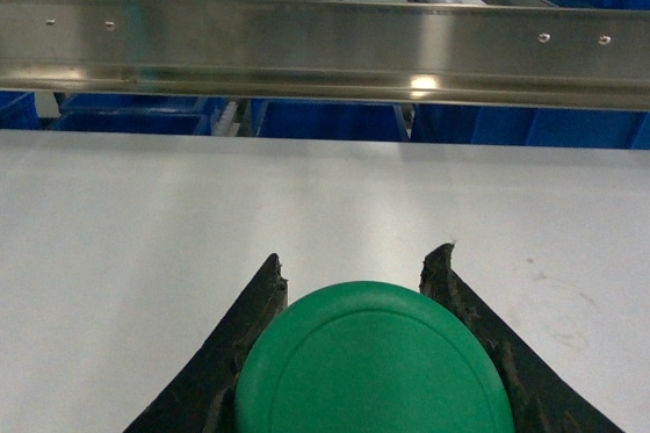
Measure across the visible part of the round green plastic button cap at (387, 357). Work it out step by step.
Actual span ~ 3.5 cm
Endpoints: (248, 357), (488, 357)
Apparent span = 488 - 248 = 240 px
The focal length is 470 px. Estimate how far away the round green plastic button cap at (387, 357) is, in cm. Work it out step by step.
Depth = focal length * actual span / apparent span = 470 * 3.5 / 240 = 6.9 cm
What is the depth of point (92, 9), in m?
0.42
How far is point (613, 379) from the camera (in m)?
0.34
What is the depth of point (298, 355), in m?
0.07
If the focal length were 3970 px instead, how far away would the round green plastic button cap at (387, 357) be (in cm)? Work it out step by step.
Depth = focal length * actual span / apparent span = 3970 * 3.5 / 240 = 57.9 cm
